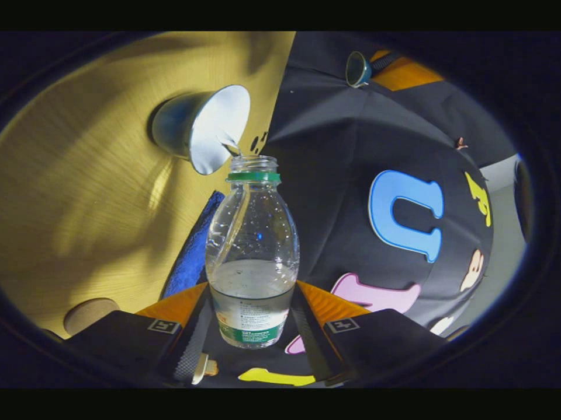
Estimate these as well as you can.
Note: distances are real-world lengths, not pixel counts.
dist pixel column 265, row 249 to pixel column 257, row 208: 27 mm
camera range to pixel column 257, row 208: 109 mm
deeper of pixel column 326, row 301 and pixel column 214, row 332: pixel column 214, row 332
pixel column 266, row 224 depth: 108 mm
